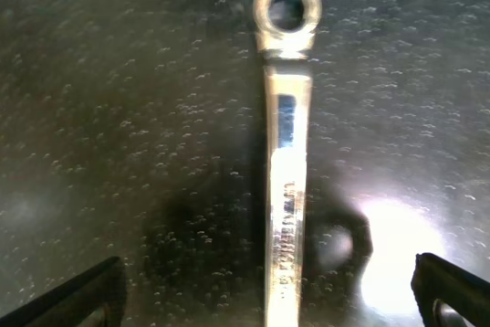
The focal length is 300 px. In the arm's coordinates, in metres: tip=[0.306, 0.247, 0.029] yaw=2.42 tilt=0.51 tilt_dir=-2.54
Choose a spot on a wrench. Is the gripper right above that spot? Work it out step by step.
Wrench: at (285, 46)
Spot straight below the gripper: (261, 258)
Gap right in the picture: about 0.008 m
Gap up in the picture: about 0.083 m
Picture right, in the arm's axes = (cos(yaw), sin(yaw)) = (cos(2.42), sin(2.42)) = (-0.751, 0.661)
Picture up, in the arm's axes = (-sin(yaw), cos(yaw)) = (-0.661, -0.751)
Move = gap right * picture right + gap up * picture up = 0.008 * (-0.751, 0.661) + 0.083 * (-0.661, -0.751) = (-0.061, -0.057) m
Target = tip + move = (0.306, 0.247) + (-0.061, -0.057) = (0.245, 0.190) m
Distance to move = sqrt((-0.061)^2 + (-0.057)^2) = 0.083 m
Lined up (within 0.02 m)? 0.083 >= 0.02, so no
